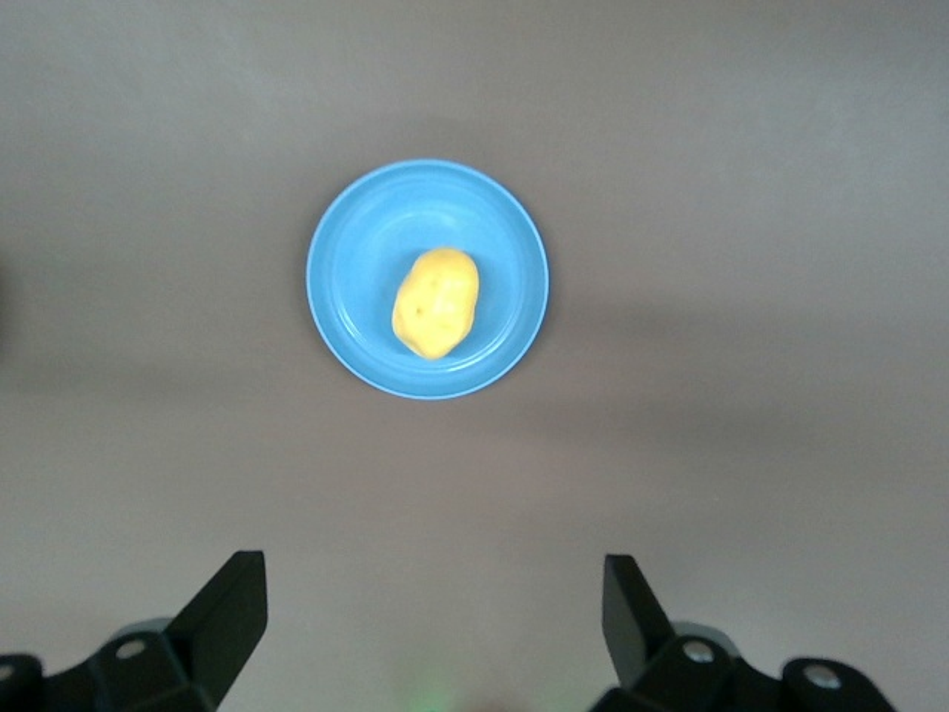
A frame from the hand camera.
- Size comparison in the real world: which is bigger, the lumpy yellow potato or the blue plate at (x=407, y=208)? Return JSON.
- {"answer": "blue plate"}
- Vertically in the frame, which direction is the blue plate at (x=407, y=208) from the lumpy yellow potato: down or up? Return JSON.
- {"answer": "up"}
